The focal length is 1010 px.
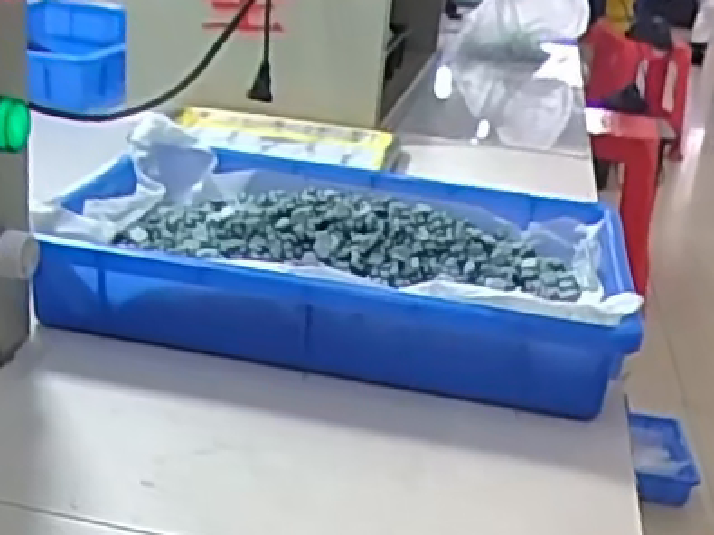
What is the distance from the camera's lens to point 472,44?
1697 millimetres

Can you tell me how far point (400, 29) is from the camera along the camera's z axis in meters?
1.437

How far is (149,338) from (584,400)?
0.258 metres

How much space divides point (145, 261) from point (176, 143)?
0.250 m

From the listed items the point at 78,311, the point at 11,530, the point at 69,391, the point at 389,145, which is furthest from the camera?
the point at 389,145

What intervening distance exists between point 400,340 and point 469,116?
50.38 inches

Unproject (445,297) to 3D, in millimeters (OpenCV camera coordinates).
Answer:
(50, 17, 571)

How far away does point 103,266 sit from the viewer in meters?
0.582

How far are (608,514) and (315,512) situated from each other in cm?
14.1

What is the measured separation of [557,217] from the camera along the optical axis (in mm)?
763

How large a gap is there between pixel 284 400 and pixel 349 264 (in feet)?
0.546

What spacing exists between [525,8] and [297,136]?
0.778 meters

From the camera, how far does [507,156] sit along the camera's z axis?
3.893 ft

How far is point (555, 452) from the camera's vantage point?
1.812ft

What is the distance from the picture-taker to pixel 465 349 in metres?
0.568

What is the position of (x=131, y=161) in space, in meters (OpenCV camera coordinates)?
(-0.168, -0.079, 0.748)

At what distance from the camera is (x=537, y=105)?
179.7 cm

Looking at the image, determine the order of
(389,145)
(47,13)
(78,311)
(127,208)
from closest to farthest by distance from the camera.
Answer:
(78,311) → (127,208) → (389,145) → (47,13)

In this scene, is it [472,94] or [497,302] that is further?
[472,94]

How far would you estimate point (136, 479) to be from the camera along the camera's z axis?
1.564 feet

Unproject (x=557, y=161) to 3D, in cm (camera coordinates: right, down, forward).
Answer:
(24.0, -12.7, 121.8)

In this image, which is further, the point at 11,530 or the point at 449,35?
the point at 449,35

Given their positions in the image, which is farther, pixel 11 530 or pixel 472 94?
pixel 472 94
